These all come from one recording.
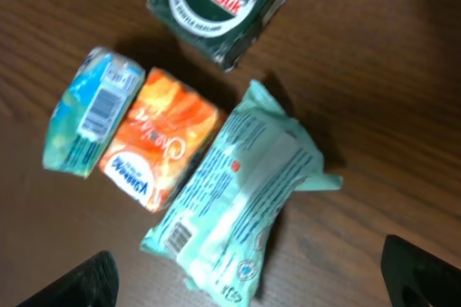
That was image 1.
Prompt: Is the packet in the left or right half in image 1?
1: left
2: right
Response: 1

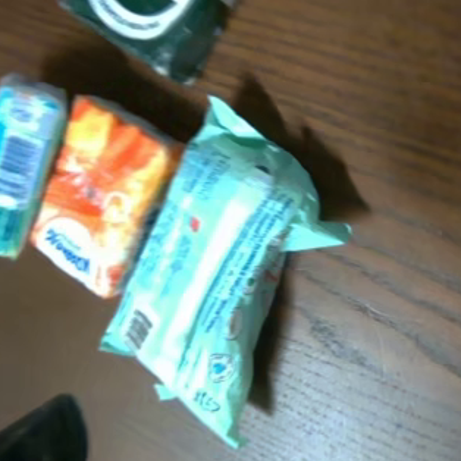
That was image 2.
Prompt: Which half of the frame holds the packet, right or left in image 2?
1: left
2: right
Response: 1

